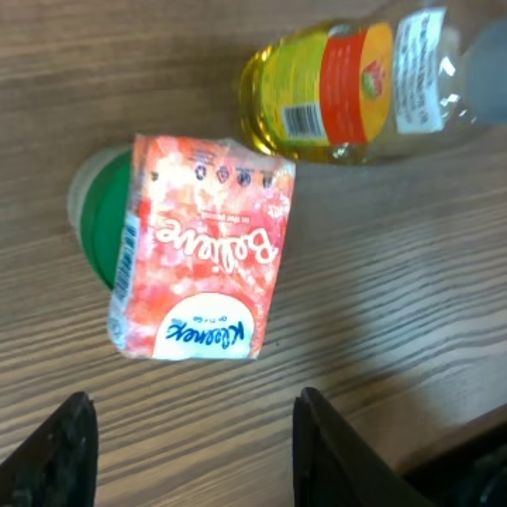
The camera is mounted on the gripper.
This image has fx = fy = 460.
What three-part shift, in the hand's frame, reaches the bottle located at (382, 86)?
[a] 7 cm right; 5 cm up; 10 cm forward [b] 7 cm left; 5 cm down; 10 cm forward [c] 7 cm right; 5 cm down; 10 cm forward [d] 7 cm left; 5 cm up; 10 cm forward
a
